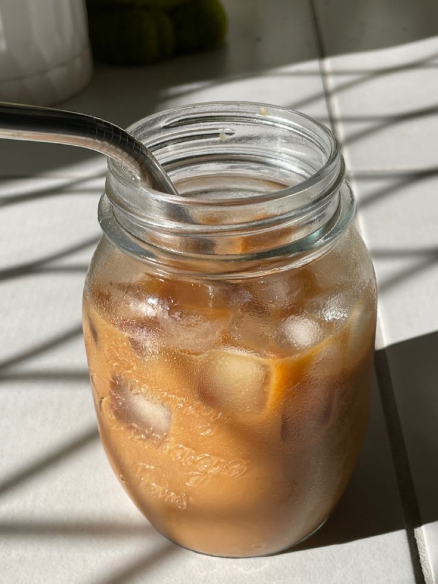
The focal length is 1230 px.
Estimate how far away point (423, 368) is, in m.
0.477
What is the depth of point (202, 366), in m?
0.354
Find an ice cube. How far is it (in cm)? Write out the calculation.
Position in the image: (234, 381)
Opposite edges: (200, 365), (266, 395)
Size in the image = √((266 − 200)² + (395 − 365)²) = 72 px
Real size ≈ 2.1 cm
Depth = focal length × real size / size in the image = 1230 × 2.1 / 72 = 35.9 cm
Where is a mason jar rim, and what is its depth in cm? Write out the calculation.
Position in the image: (225, 206)
Opposite edges: (100, 205), (343, 178)
Size in the image = √((343 − 100)² + (205 − 178)²) = 244 px
Real size ≈ 7.2 cm
Depth = focal length × real size / size in the image = 1230 × 7.2 / 244 = 36.3 cm
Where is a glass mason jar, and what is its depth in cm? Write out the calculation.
Position in the image: (233, 327)
Opposite edges: (230, 102), (233, 552)
Size in the image = √((233 − 230)² + (552 − 102)²) = 450 px
Real size ≈ 13.4 cm
Depth = focal length × real size / size in the image = 1230 × 13.4 / 450 = 36.6 cm
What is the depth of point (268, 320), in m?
0.353
